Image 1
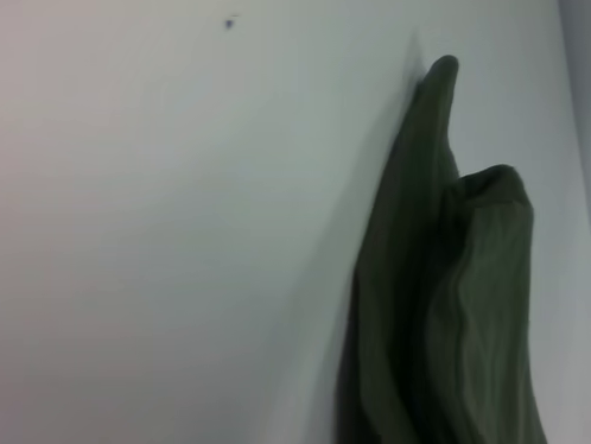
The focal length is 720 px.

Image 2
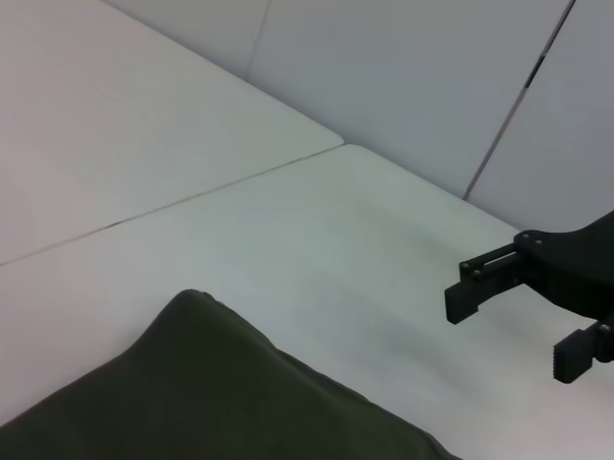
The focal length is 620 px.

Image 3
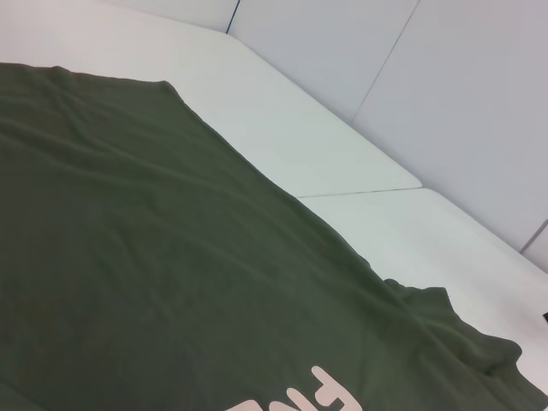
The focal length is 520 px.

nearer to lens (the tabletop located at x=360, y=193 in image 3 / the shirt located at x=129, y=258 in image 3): shirt
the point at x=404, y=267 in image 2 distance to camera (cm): 60
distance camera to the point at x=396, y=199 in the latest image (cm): 76
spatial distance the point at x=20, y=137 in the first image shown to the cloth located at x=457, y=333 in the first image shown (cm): 15
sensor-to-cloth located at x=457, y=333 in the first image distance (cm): 22
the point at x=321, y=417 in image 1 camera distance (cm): 18
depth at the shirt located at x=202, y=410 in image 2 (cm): 36
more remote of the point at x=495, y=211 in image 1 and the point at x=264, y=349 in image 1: point at x=495, y=211 in image 1
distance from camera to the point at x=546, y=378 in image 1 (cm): 51
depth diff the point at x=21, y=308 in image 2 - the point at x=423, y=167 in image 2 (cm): -47
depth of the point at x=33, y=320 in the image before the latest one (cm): 38
